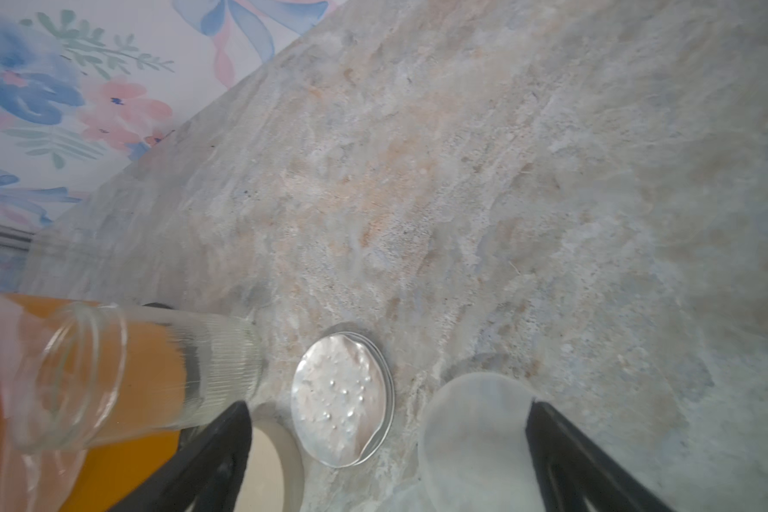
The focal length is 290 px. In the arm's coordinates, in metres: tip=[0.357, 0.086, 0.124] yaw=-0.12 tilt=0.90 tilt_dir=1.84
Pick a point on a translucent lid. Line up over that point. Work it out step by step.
Translucent lid: at (474, 424)
Going straight down, the gripper lands at: (467, 395)
Offset right in the image ~ 0.003 m
Offset up in the image ~ -0.016 m
Image right, in the arm's axes = (cos(yaw), sin(yaw)) = (cos(-0.12), sin(-0.12)) = (0.993, -0.120)
Image up, in the arm's axes = (-sin(yaw), cos(yaw)) = (0.120, 0.993)
Move = offset right * image right + offset up * image up = 0.003 * (0.993, -0.120) + (-0.016) * (0.120, 0.993) = (0.001, -0.016) m
Target = tip + move = (0.357, 0.086) + (0.001, -0.016) = (0.358, 0.070) m
Length of the move = sqrt(0.001**2 + (-0.016)**2) = 0.016 m
Lined up before the move (within 0.02 m)? 0.016 < 0.02, so yes
